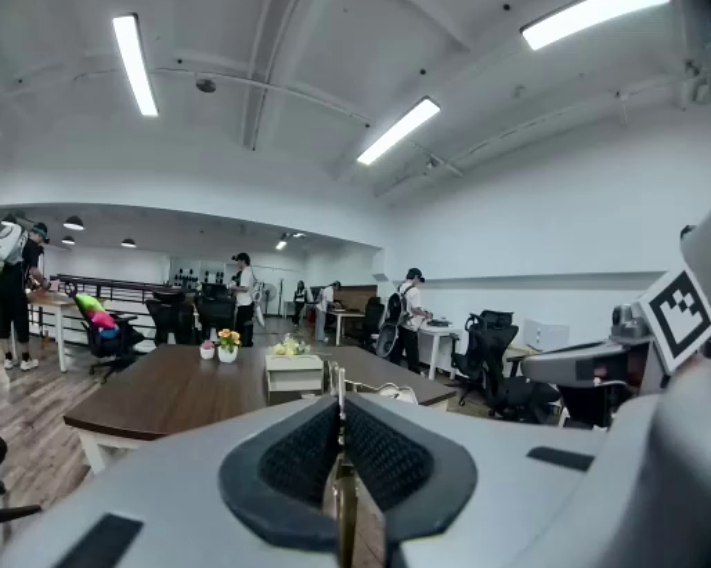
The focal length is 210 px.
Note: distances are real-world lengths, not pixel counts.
How much is the distance from the spot at pixel 429,127 to the spot at pixel 422,389? A rough figure will do.
Answer: Best guess: 9 feet.
How much is the distance from the spot at pixel 486,252 to the spot at pixel 342,102? A rough figure will do.
Answer: Best guess: 8 feet.
How much is the distance from the spot at pixel 248,210 to the spot at pixel 235,383? A rough figure will do.
Answer: Best guess: 10 feet.
Is the spot at pixel 422,389 nearer to the camera than the spot at pixel 435,272, or the other way round?
Answer: The spot at pixel 422,389, it seems.
Depth-wise, how much farther is the spot at pixel 342,102 than the spot at pixel 235,383? A rough figure will do.
Answer: Depth difference is 5 feet.
From the camera, how far is the spot at pixel 248,210? A rough figure will do.
Answer: The depth is 9 feet.
